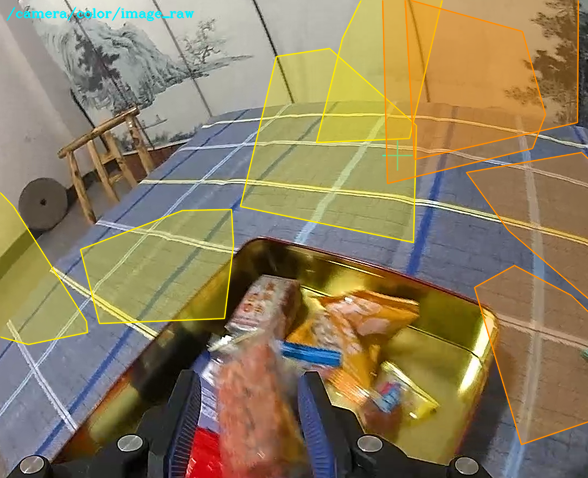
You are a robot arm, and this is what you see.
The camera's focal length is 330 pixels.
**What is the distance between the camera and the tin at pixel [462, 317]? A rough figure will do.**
The depth is 167 mm.

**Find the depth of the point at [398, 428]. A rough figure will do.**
Looks like 146 mm.

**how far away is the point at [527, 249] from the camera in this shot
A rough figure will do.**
Estimated at 231 mm.

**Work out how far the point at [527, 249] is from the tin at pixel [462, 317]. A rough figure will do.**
The distance is about 127 mm.

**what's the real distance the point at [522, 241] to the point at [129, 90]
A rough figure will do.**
~1874 mm

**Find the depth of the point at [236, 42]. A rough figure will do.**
Approximately 1124 mm.

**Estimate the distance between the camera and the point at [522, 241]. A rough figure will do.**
Roughly 239 mm from the viewpoint.

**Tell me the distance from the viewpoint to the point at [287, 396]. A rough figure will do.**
156 mm.

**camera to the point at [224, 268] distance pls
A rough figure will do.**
Looks like 225 mm.

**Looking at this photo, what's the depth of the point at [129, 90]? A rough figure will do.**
Around 1542 mm.

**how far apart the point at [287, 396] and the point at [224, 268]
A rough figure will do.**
102 mm or so.

